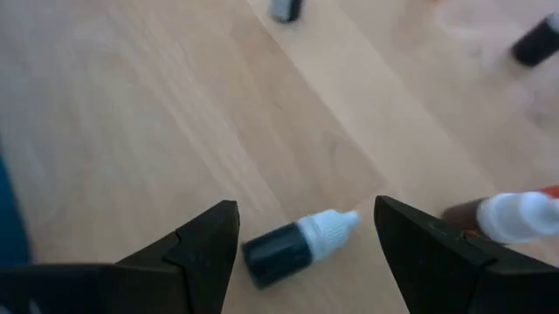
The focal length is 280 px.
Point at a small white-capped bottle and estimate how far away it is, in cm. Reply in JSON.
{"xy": [278, 253], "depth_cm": 10.5}
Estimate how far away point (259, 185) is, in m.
0.128
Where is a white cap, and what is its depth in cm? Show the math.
Location: (327, 227)
Opposite edges: (324, 212), (339, 247)
Size in pixels = sqrt((339 - 324)^2 + (247 - 212)^2) = 38 px
Physical size: about 1.5 cm
Depth = focal length * physical size / size in pixels = 280 * 1.5 / 38 = 11.1 cm
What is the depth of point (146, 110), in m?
0.138
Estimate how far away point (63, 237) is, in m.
0.114
